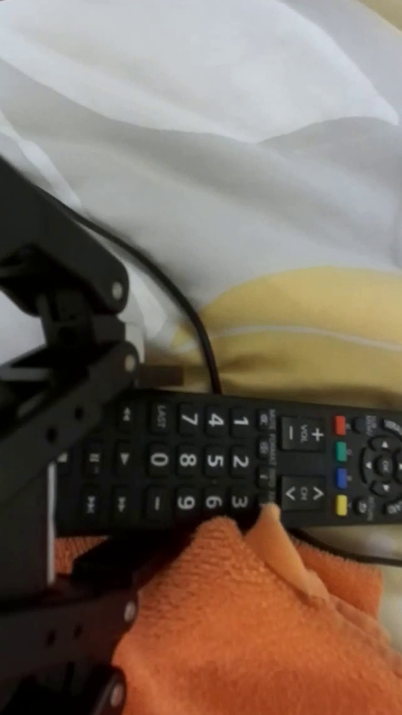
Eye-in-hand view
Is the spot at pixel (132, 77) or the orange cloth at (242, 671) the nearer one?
orange cloth at (242, 671)

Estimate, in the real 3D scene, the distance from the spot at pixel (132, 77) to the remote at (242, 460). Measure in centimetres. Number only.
16.3

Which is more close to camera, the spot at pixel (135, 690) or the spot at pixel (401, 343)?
spot at pixel (135, 690)

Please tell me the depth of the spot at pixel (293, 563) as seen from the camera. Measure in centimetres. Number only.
15.2

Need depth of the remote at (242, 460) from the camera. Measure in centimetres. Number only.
17.0

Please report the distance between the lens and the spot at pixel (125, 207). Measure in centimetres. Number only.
19.1

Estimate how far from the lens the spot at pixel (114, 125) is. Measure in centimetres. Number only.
19.4

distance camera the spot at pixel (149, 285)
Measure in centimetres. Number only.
18.9

